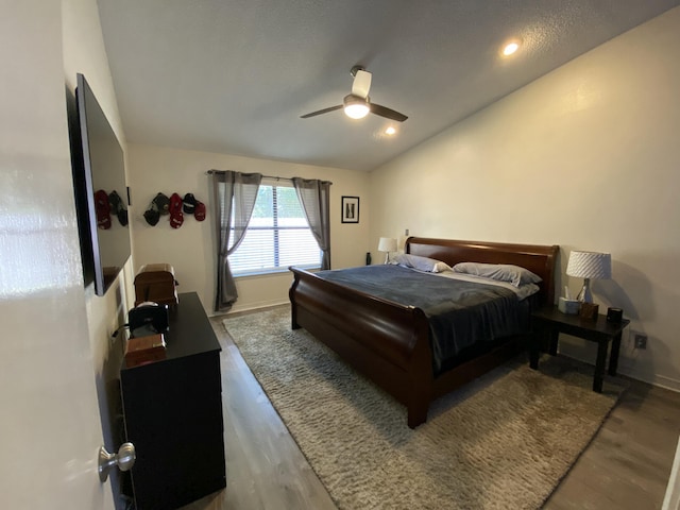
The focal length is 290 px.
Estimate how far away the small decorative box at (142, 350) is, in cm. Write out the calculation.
Edge pixels: (124, 354), (165, 345)
Physical span ≈ 19.9 cm
Span in pixels = √((165 - 124)² + (354 - 345)²) = 42 px
Distance from the camera = focal length × physical span / span in pixels = 290 × 19.9 / 42 = 137.4 cm
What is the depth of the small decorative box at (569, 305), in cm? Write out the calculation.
Edge pixels: (558, 305), (580, 305)
Physical span ≈ 21.8 cm
Span in pixels = 580 - 558 = 22 px
Distance from the camera = focal length × physical span / span in pixels = 290 × 21.8 / 22 = 287.4 cm
